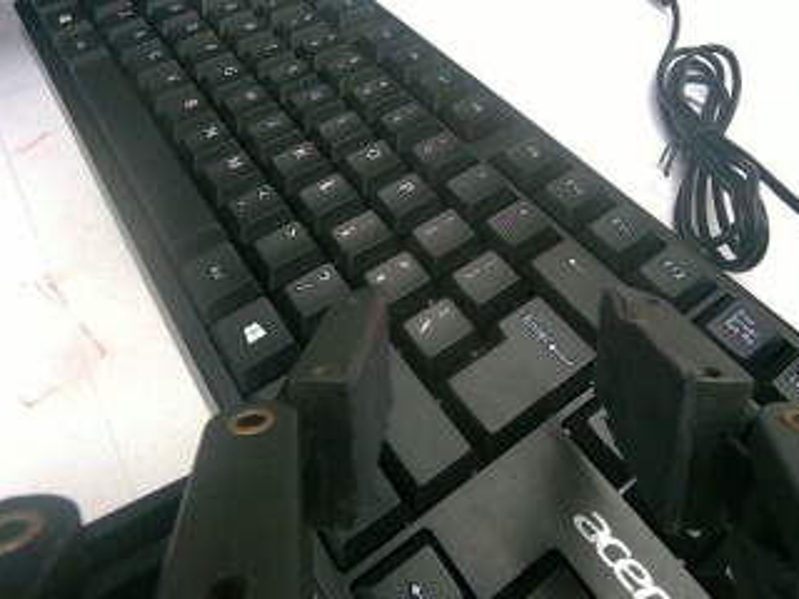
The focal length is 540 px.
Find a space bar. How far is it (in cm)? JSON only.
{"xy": [181, 218], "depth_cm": 16.1}
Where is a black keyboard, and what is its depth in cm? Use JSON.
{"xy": [323, 168], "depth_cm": 16.9}
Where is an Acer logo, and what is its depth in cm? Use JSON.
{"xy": [612, 552], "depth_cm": 11.0}
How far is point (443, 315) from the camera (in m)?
0.137
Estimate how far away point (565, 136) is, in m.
0.210
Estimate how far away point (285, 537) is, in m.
0.052
